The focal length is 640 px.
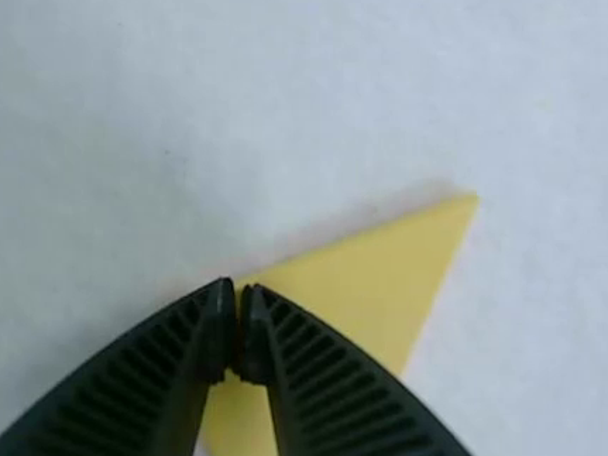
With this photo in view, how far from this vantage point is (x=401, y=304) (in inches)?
6.19

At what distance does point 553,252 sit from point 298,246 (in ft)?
0.207

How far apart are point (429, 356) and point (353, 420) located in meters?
0.073

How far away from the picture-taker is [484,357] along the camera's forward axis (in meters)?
0.163

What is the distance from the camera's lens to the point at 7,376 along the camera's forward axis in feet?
0.455

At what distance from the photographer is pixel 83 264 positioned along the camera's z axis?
0.142 meters

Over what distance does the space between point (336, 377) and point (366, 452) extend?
0.049 feet

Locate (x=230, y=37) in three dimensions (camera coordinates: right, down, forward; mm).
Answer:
(-17, -45, 147)

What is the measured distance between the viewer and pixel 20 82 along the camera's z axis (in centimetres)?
13.9

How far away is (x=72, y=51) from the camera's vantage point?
0.141 metres

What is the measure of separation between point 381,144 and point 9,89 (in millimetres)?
87

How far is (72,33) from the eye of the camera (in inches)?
5.53

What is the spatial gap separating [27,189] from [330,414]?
88 millimetres

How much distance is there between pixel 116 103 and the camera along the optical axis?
0.143m

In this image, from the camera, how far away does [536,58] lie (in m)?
0.158

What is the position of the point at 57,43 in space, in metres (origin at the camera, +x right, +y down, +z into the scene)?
(-0.056, -0.042, 0.140)

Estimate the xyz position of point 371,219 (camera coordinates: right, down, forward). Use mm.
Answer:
(16, -2, 157)

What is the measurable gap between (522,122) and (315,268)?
0.199 feet
